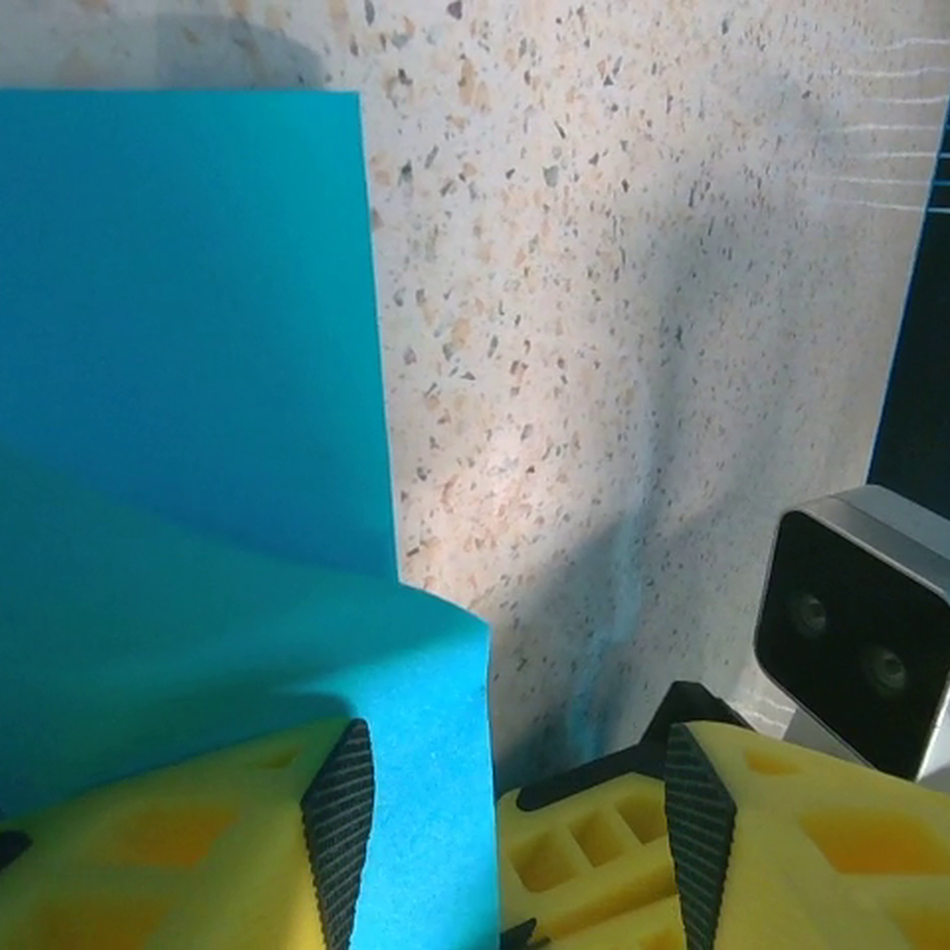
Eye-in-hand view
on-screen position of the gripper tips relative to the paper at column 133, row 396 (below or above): below
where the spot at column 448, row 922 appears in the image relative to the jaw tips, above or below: below
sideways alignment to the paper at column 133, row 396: left by 3.7 centimetres
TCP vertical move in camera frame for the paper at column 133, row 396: up
